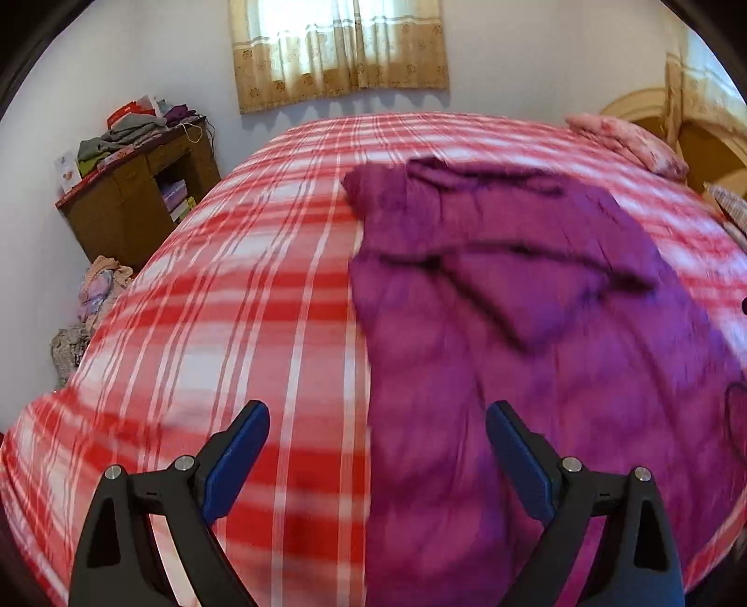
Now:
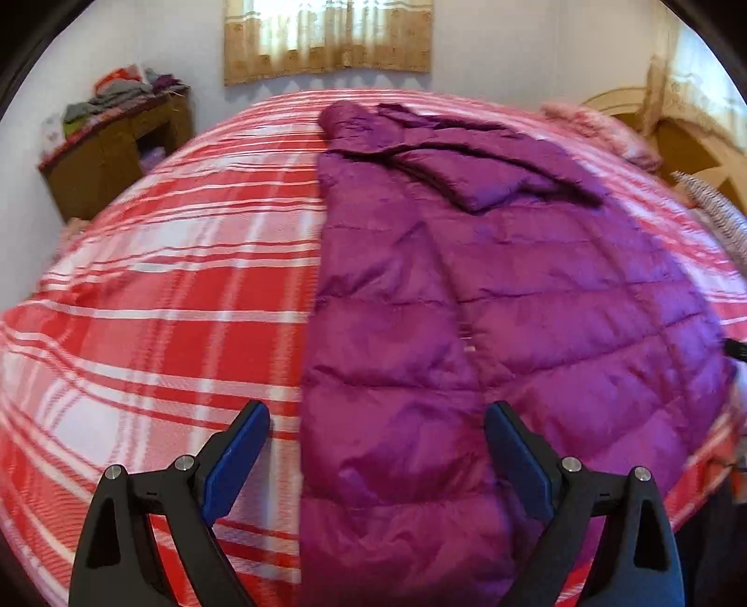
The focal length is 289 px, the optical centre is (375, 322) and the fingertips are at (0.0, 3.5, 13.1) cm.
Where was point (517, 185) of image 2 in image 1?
[575, 300]
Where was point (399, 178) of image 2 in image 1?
[446, 294]
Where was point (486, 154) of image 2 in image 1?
[540, 251]
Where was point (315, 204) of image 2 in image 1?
[355, 333]
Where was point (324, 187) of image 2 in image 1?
[363, 318]
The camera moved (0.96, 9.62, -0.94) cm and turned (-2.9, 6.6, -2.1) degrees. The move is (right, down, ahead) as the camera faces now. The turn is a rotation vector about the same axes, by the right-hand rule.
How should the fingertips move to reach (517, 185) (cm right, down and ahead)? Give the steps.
Match in image 1: (575, 300)
Lens distortion: too large to triangulate
Estimated depth: about 21.8 cm
Right of the camera: about 12.9 cm
Down from the camera: about -12.5 cm
Offset = (right, down, depth) - fingertips = (12.9, -12.5, 21.8) - (0.0, 3.5, 13.1) = (12.9, -16.0, 8.7) cm
Is that point where the fingertips would close? no
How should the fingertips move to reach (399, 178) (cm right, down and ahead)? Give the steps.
Match in image 1: (446, 294)
Lens distortion: too large to triangulate
Estimated depth: about 22.7 cm
Right of the camera: about 2.1 cm
Down from the camera: about -12.5 cm
Offset = (right, down, depth) - fingertips = (2.1, -12.5, 22.7) - (0.0, 3.5, 13.1) = (2.1, -16.0, 9.6) cm
Is that point where the fingertips would close? no
